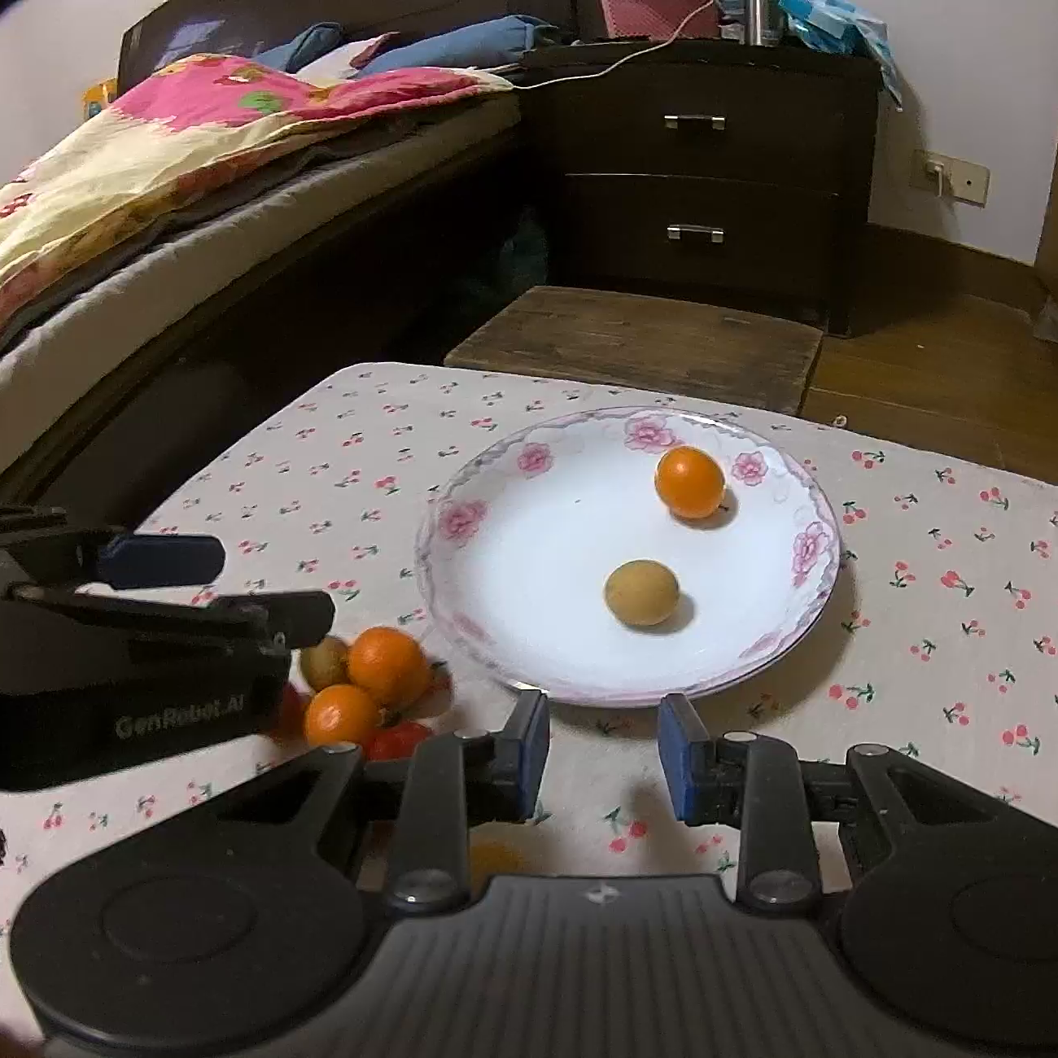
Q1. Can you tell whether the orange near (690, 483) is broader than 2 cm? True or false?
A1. True

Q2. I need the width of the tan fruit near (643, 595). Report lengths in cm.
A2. 3.0 cm

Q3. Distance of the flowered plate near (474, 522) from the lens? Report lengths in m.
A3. 0.294 m

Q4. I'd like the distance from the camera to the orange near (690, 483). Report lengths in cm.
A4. 28.4 cm

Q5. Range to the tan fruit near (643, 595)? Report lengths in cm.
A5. 24.4 cm

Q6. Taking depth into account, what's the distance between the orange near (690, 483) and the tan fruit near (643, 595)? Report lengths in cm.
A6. 7.0 cm

